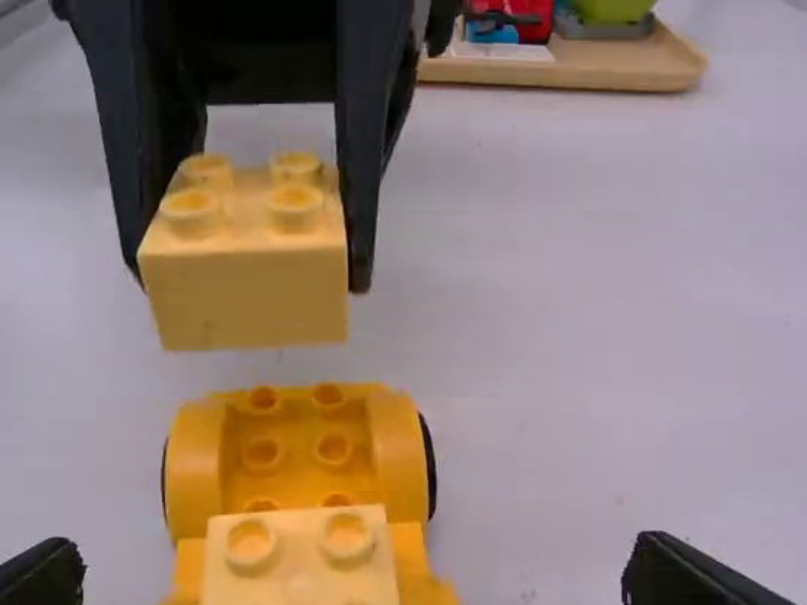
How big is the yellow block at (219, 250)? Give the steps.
True size ≈ 3.1 cm
Edges: (137, 254), (346, 246)
Size in the image = √((346 − 137)² + (254 − 246)²) = 209 px
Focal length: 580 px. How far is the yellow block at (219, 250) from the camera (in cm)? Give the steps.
Distance = focal length × true size ÷ size in the image = 580 × 3.1 ÷ 209 = 8.6 cm
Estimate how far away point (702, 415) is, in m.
0.170
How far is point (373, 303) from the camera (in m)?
0.207
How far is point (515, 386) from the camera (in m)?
0.177
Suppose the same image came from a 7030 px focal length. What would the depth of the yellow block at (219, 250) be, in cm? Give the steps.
Distance = focal length × true size ÷ size in the image = 7030 × 3.1 ÷ 209 = 104.3 cm
